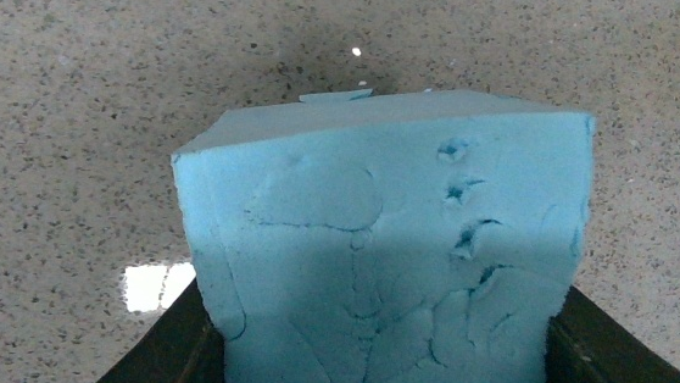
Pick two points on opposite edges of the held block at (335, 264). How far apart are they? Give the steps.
True size ≈ 5.6 cm
Edge pixels: (194, 264), (578, 264)
Apparent size = 578 - 194 = 384 px
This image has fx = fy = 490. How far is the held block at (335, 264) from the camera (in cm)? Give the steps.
Depth = focal length * true size / apparent size = 490 * 5.6 / 384 = 7.1 cm
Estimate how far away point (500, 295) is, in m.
0.07
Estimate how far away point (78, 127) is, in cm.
21.7
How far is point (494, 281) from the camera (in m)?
0.07
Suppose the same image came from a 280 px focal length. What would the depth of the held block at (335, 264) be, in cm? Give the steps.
Depth = focal length * true size / apparent size = 280 * 5.6 / 384 = 4.1 cm
